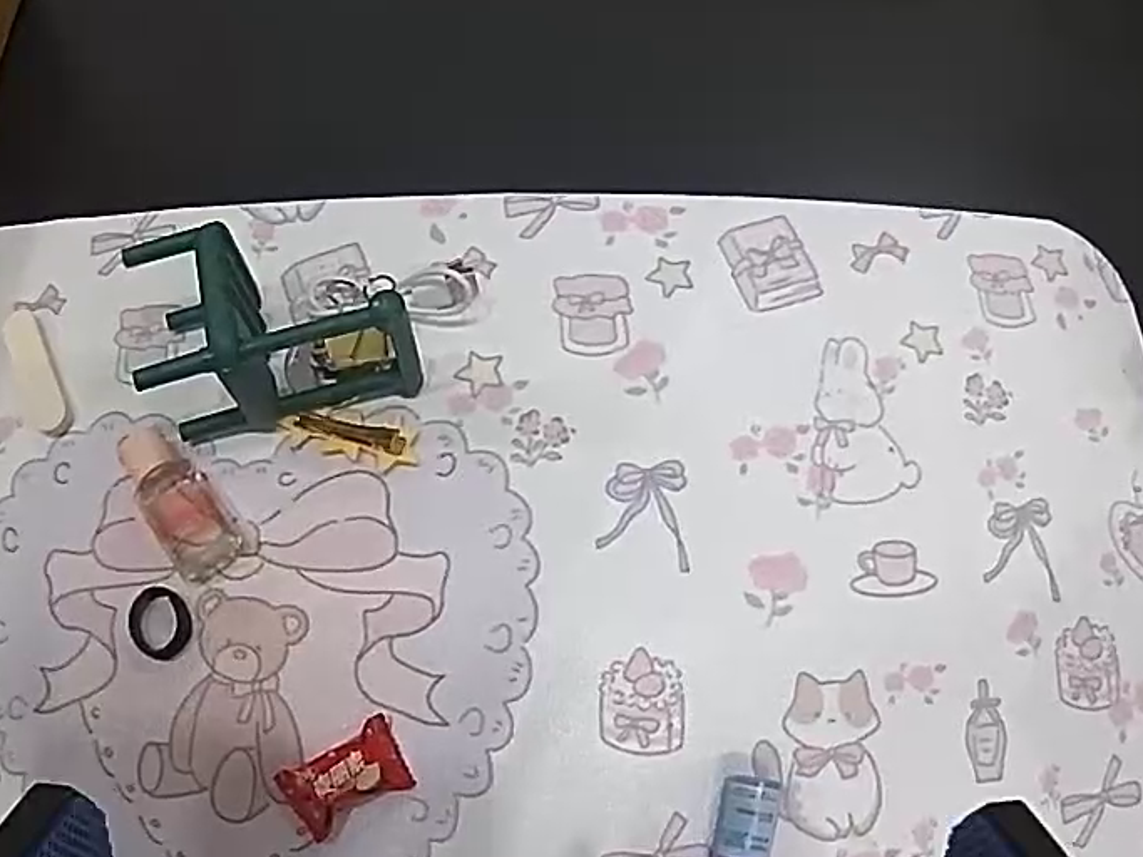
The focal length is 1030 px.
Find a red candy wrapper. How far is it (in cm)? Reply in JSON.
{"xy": [347, 772], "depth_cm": 35.5}
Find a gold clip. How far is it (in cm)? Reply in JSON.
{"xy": [358, 437], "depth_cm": 39.6}
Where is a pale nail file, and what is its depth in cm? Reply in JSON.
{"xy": [35, 370], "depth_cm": 40.3}
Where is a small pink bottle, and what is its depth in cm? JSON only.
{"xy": [184, 494], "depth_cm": 37.9}
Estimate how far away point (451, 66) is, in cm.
45.8
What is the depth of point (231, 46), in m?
0.463
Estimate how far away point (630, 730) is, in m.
0.373
